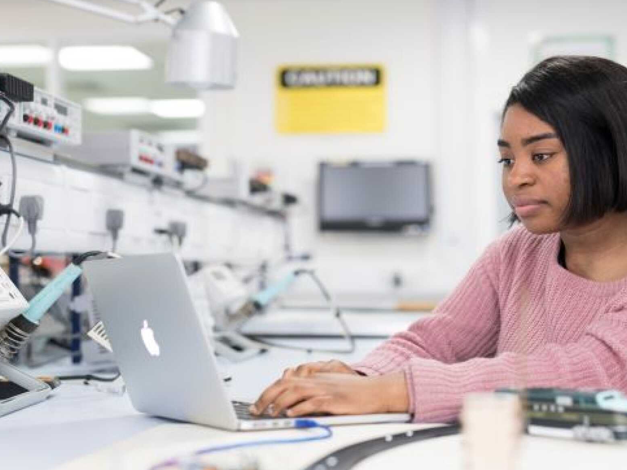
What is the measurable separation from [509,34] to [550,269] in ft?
14.6

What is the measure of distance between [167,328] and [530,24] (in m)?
5.00

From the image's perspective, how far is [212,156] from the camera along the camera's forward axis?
229 inches

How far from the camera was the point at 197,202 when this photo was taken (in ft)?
10.3

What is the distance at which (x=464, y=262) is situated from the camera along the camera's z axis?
566 centimetres

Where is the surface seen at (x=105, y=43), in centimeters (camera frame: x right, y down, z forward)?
(-147, -135, 603)

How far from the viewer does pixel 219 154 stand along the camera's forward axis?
582cm

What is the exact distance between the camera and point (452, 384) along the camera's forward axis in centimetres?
120

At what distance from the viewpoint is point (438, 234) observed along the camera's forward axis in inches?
224

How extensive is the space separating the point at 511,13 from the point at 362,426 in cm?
495

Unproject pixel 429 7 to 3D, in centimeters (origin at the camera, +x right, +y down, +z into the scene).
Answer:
(77, -151, 573)

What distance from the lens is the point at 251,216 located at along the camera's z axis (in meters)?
4.11

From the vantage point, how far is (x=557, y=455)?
3.23 feet

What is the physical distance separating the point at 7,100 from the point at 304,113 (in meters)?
4.20

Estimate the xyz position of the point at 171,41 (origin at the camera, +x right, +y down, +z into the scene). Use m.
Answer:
(-0.35, -0.47, 2.08)

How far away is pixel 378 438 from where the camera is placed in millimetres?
1062

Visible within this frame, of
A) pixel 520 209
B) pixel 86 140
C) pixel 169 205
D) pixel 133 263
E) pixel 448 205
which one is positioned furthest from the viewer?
pixel 448 205

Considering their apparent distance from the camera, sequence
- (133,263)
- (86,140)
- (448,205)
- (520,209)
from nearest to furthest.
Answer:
(133,263)
(520,209)
(86,140)
(448,205)

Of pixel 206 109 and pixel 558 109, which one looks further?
pixel 206 109

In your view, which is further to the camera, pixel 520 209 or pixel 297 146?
pixel 297 146

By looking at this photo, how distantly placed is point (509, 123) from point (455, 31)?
174 inches

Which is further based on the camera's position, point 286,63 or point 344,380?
point 286,63

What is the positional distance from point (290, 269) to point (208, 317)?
6.03 feet
